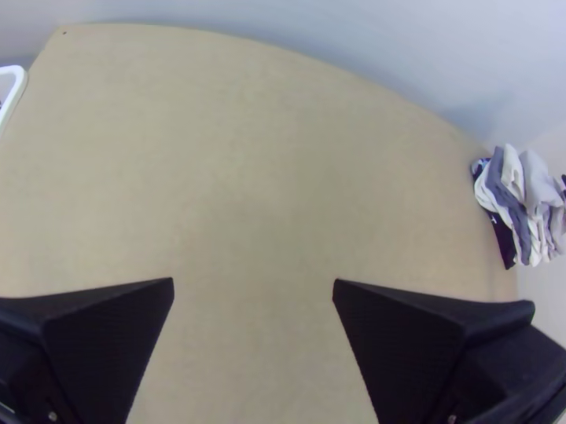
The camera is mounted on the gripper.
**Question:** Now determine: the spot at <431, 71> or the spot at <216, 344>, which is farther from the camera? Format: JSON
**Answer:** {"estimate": "spot at <431, 71>"}

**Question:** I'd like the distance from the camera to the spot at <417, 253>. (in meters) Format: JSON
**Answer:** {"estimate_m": 0.405}

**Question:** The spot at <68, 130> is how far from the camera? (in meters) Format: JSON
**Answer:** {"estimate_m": 0.247}

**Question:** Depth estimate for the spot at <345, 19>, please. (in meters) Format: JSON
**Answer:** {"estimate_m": 0.389}

